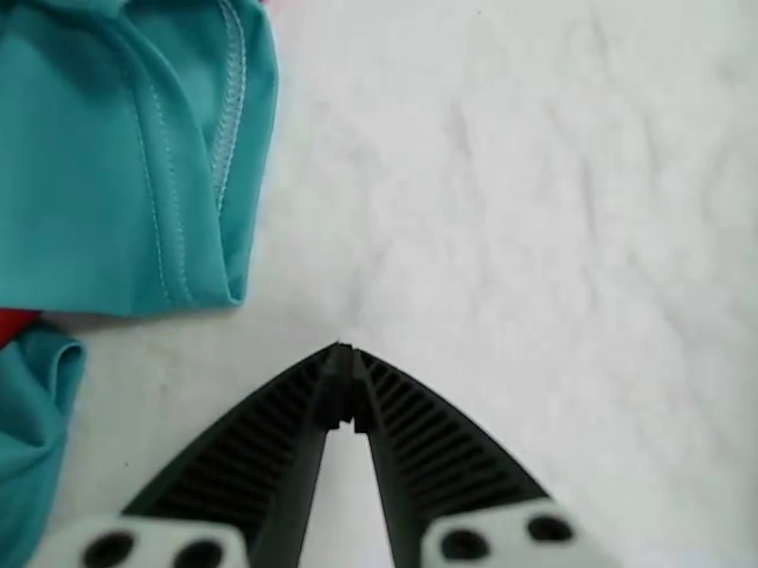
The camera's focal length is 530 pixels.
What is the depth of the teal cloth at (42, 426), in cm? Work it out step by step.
True size ≈ 5.4 cm
Endpoints: (42, 324), (42, 531)
Apparent size = 531 − 324 = 207 px
Depth = focal length × true size / apparent size = 530 × 5.4 / 207 = 13.8 cm
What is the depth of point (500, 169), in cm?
15.0
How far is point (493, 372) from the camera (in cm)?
14.4
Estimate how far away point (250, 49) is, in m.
0.15
